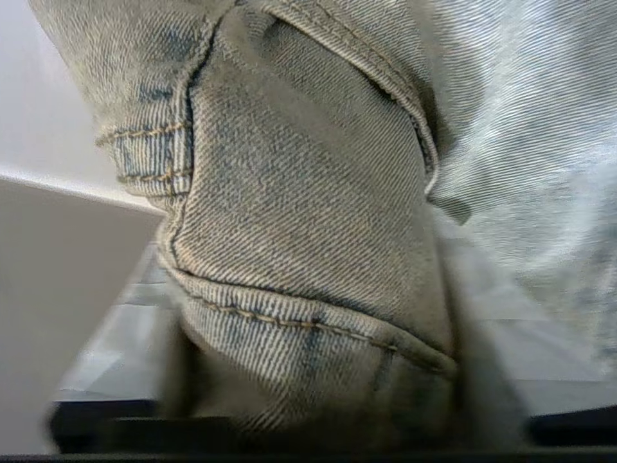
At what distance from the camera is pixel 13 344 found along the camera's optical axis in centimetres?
12.9

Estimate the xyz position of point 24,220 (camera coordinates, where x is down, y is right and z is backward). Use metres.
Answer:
(-0.005, -0.130, -0.180)

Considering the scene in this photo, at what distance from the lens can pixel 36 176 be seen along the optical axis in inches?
7.68

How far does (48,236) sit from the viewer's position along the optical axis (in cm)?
17.4

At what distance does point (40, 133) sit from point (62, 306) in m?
0.087

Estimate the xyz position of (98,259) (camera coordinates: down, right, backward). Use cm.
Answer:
(1.2, -8.8, -16.7)

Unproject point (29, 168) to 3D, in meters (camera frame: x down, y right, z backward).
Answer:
(-0.031, -0.136, -0.193)

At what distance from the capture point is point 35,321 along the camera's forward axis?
13.8cm

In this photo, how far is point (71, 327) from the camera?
0.458ft

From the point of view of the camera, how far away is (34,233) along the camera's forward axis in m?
0.174

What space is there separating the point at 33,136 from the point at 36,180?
2.5 cm

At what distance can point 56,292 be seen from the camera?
0.150 meters

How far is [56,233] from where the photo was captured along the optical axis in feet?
0.577

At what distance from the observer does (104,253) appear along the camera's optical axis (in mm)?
171
